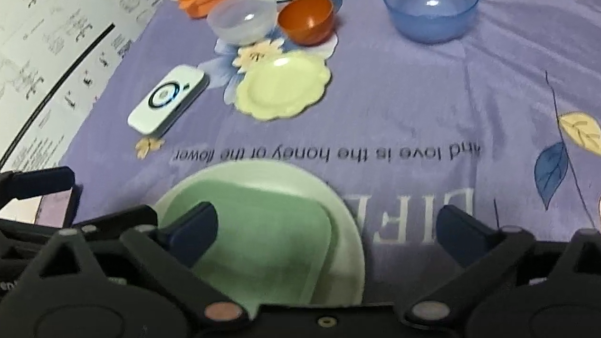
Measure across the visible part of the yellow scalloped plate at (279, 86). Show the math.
Actual span ~ 10.0 cm
Edge pixels: (236, 99), (330, 73)
Span in pixels = sqrt((330 - 236)**2 + (99 - 73)**2) = 98 px
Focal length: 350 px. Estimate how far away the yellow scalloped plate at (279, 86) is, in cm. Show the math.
Depth = focal length * actual span / span in pixels = 350 * 10.0 / 98 = 35.7 cm
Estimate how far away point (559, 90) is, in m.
0.275
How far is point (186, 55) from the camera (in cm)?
44.8
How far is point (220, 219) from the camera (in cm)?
25.7
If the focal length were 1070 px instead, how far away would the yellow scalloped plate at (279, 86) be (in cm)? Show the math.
Depth = focal length * actual span / span in pixels = 1070 * 10.0 / 98 = 109.2 cm
